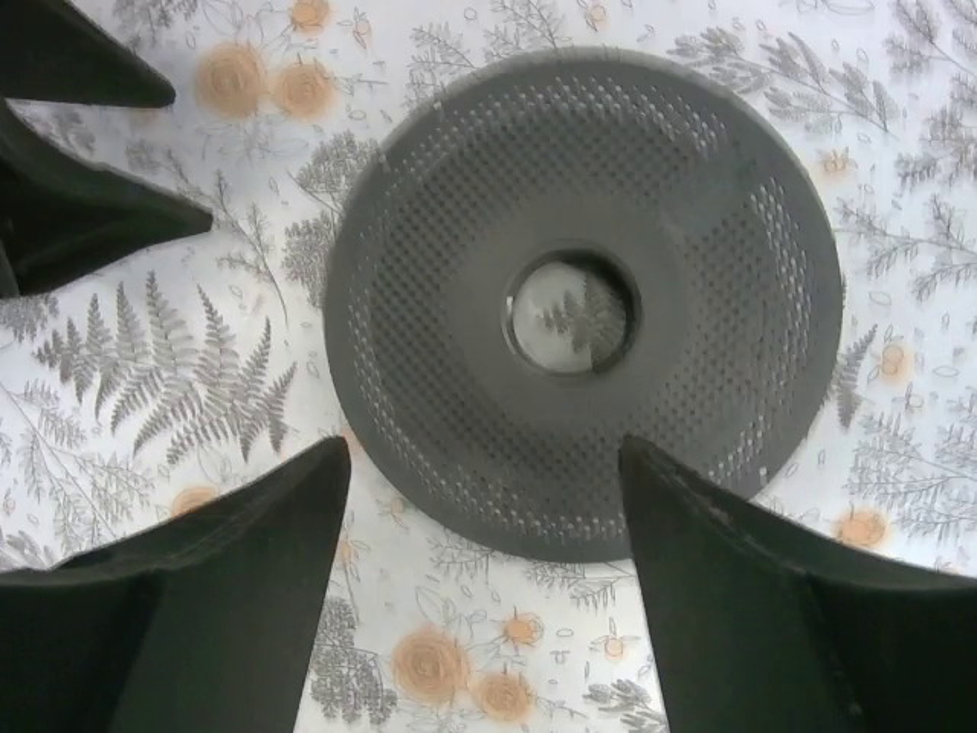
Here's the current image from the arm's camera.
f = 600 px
Teleop check — nudging the hand 3 in forward, would it still be short of the black perforated spool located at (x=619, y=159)?
yes
How far must the arm move sideways so the gripper is aligned with the black perforated spool in inches?
Around 2.0 in right.
